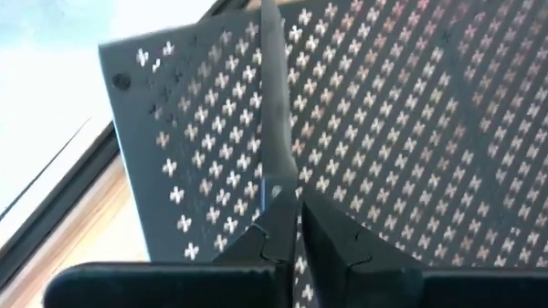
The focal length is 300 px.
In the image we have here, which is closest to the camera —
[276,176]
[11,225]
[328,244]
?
[328,244]

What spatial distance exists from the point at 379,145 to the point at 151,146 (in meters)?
0.125

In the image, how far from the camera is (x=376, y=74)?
0.548ft

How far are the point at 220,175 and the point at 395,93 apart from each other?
0.108 metres

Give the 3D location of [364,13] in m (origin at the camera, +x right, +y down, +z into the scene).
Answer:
(0.052, -0.080, 0.169)

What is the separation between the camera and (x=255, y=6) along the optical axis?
0.168m

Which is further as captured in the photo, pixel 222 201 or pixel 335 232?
pixel 222 201

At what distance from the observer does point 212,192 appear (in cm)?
16.0

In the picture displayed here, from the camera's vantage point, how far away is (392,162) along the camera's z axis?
0.164 meters

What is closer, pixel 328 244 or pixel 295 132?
pixel 328 244

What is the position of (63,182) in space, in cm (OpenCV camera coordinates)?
(-20.1, 2.7, 27.7)

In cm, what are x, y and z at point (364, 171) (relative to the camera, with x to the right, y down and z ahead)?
(5.0, 1.0, 16.2)

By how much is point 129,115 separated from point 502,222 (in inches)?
8.52

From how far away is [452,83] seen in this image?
0.170 meters

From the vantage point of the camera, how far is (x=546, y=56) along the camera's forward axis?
174 mm

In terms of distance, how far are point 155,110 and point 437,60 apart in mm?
162

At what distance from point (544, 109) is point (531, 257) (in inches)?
3.37

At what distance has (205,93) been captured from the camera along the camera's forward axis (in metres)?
0.162

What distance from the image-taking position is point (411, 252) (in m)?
0.162

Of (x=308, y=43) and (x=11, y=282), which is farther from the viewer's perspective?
(x=11, y=282)

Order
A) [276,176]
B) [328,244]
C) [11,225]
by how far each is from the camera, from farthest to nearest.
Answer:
[11,225], [276,176], [328,244]

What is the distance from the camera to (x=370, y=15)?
169 mm

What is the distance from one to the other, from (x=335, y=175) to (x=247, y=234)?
9.9 cm
